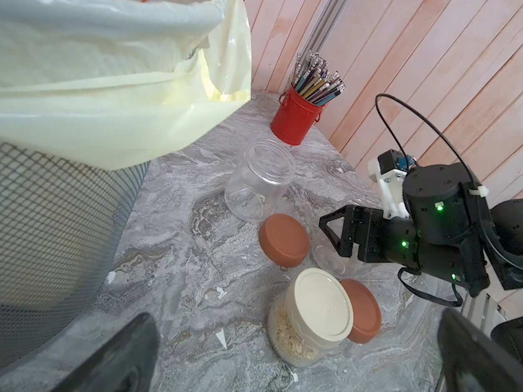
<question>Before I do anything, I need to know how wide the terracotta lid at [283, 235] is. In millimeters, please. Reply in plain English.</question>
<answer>The physical width of the terracotta lid at [283, 235] comes out to 79 millimeters.</answer>
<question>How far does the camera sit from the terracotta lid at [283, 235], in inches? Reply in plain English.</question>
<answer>From the viewpoint of this photo, the terracotta lid at [283, 235] is 16.9 inches away.</answer>
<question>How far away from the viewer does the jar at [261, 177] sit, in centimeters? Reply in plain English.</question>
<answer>The range from the camera to the jar at [261, 177] is 37.7 centimeters.</answer>
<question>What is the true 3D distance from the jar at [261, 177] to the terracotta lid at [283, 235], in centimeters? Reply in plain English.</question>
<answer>A straight line from the jar at [261, 177] to the terracotta lid at [283, 235] would be 10.4 centimeters long.</answer>
